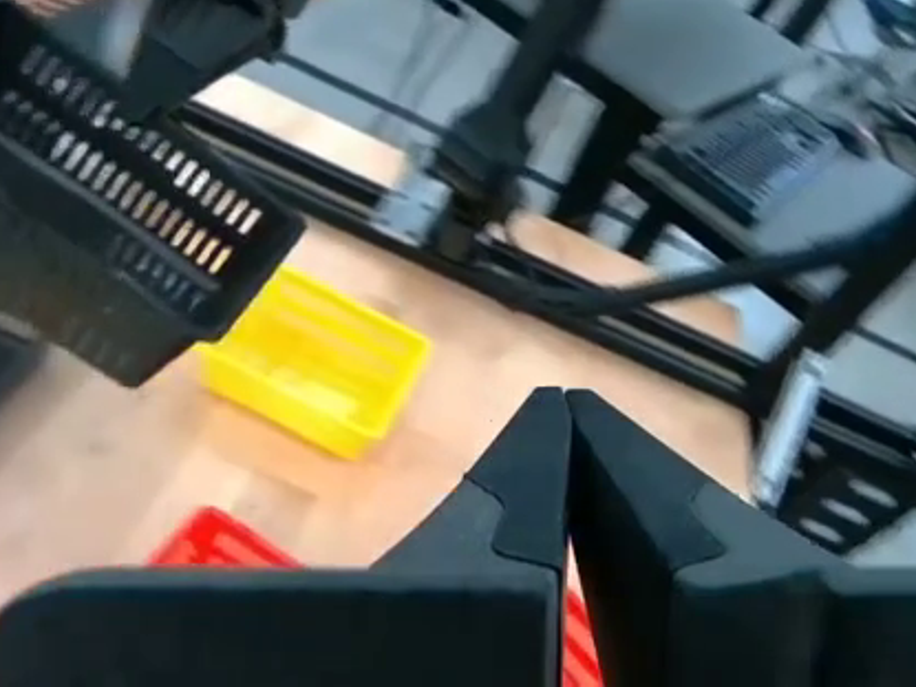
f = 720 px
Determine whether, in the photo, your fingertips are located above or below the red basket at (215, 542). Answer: Above.
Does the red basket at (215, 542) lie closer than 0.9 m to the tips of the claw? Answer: Yes.
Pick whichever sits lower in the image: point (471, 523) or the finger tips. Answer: Point (471, 523).
